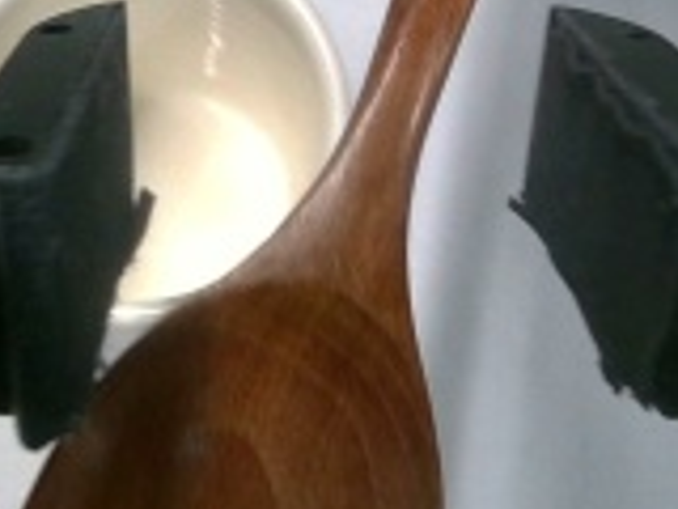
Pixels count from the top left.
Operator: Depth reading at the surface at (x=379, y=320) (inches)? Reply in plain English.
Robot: It's 4.0 in away.
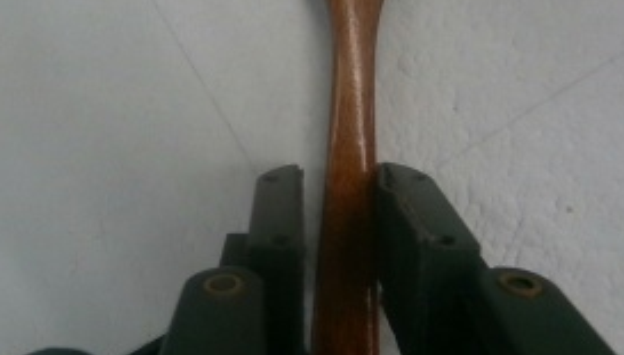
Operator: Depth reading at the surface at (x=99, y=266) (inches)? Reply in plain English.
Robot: It's 4.3 in away.
